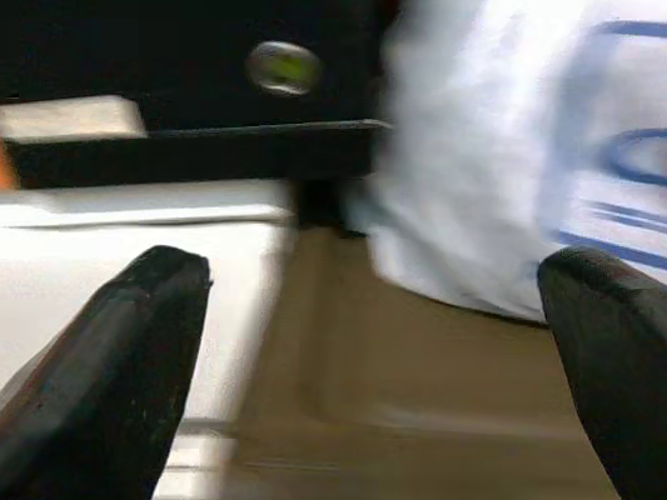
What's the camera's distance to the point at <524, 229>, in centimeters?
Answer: 25.1
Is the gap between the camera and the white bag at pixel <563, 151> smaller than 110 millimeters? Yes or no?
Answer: no
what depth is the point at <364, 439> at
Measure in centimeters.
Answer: 22.5
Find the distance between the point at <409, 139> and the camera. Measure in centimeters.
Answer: 27.9
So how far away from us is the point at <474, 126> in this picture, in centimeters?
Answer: 25.4
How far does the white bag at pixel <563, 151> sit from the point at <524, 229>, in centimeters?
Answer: 4.1
